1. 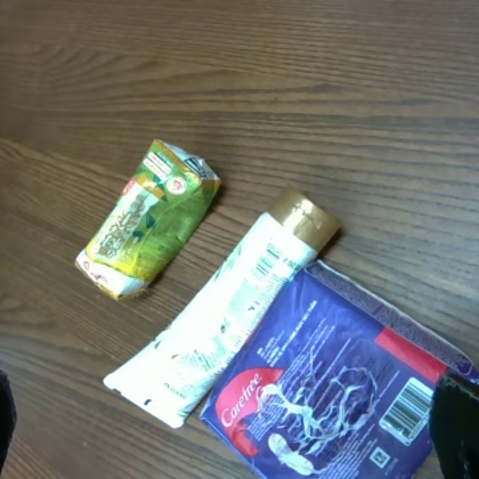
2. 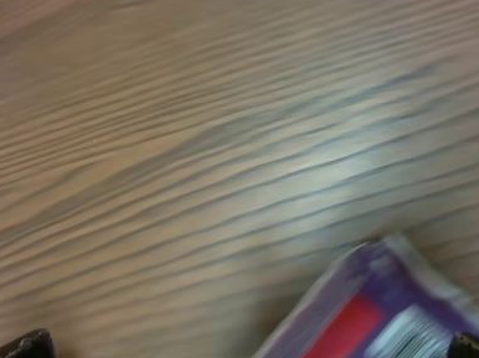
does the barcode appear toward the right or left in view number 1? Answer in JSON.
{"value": "right"}
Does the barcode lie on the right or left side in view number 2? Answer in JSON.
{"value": "right"}
